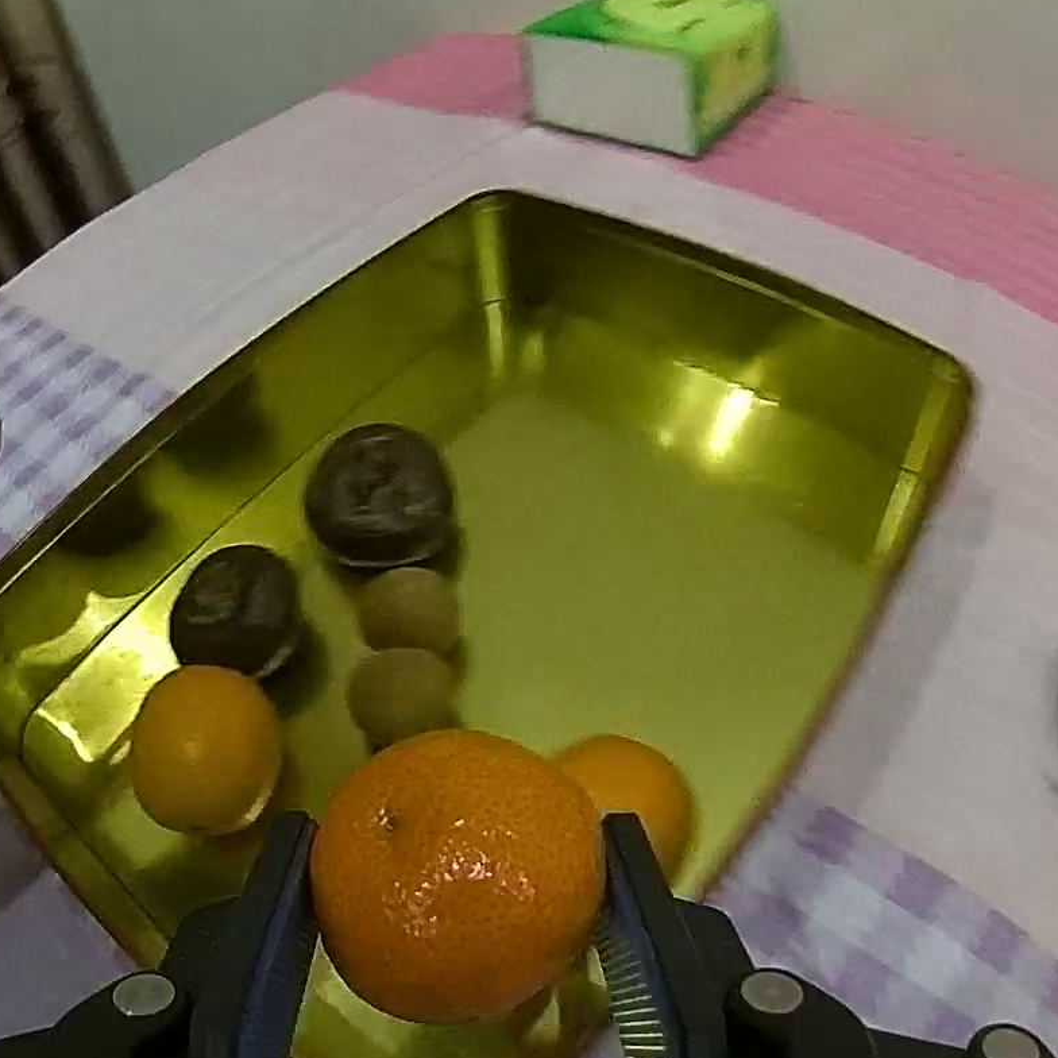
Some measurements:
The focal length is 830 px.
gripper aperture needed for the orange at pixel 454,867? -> about 3.7 centimetres
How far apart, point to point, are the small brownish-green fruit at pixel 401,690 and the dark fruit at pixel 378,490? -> about 6.0 centimetres
